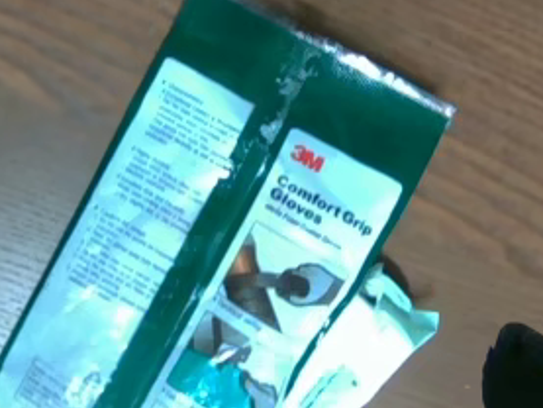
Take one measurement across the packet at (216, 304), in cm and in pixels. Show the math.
Real size ≈ 12.8 cm
Edge pixels: (71, 227), (309, 353)
Size in the image = √((309 − 71)² + (353 − 227)²) = 269 px
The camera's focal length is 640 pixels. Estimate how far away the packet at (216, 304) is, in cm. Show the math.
Distance = focal length × real size ÷ size in the image = 640 × 12.8 ÷ 269 = 30.5 cm
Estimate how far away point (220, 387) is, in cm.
29.1
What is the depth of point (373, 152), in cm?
30.0
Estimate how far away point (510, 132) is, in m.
0.332
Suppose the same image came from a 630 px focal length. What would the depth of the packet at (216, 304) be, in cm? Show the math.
Distance = focal length × real size ÷ size in the image = 630 × 12.8 ÷ 269 = 30.0 cm
